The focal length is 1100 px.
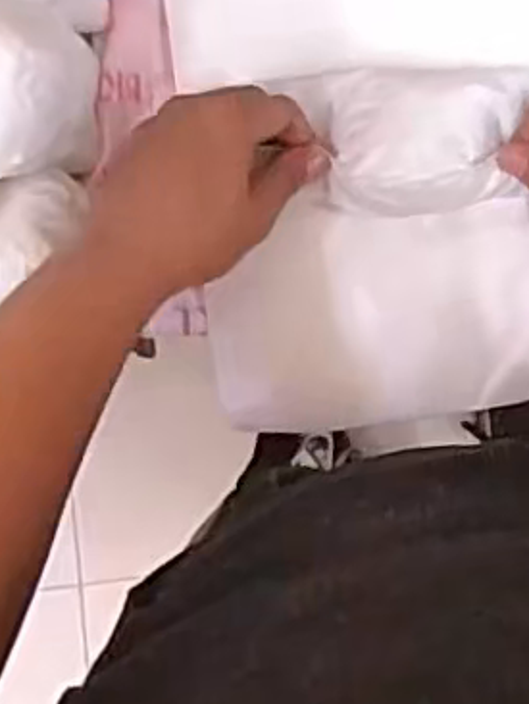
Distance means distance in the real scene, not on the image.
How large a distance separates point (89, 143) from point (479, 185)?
7.78 inches

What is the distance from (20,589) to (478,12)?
0.371 meters

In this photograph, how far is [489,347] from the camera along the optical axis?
21.58 inches

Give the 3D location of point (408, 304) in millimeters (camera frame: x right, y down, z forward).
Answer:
(73, -24, 554)

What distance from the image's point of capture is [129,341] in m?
0.455

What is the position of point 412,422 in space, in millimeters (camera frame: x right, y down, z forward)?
(74, 35, 554)

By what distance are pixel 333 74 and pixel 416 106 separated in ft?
0.150

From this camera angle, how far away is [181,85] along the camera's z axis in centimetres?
57.4

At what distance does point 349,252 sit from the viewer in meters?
0.556

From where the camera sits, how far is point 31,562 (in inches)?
16.23

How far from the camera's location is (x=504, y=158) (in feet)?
1.760

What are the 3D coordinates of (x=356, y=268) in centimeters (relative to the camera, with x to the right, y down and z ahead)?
(4.7, -4.3, 55.6)

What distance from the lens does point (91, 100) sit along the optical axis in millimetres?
562

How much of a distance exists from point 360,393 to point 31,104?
21.3 cm

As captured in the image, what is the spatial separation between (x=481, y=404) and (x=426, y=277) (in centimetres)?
6.9

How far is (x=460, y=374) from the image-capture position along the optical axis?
0.550 metres

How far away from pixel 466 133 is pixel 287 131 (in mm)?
88

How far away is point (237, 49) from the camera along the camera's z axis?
0.574 metres
